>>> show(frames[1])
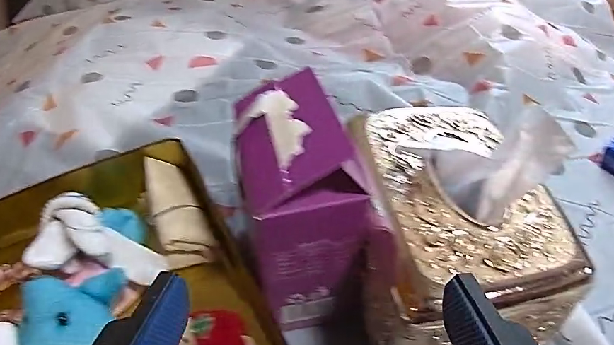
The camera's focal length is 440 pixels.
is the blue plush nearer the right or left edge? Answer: left
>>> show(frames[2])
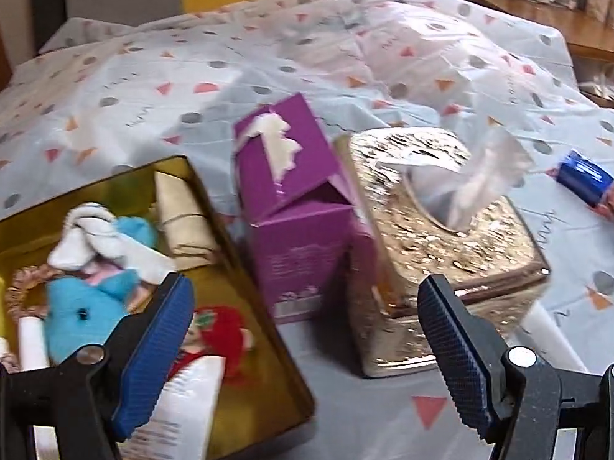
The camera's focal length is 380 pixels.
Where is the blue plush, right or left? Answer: left
